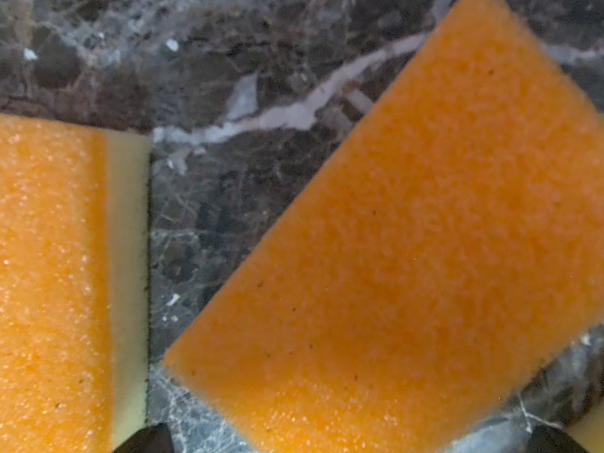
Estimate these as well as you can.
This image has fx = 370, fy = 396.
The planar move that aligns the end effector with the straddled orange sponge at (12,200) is 8.8 centimeters to the left and 5.1 centimeters up.
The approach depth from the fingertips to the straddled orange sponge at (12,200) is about 3.2 centimeters.
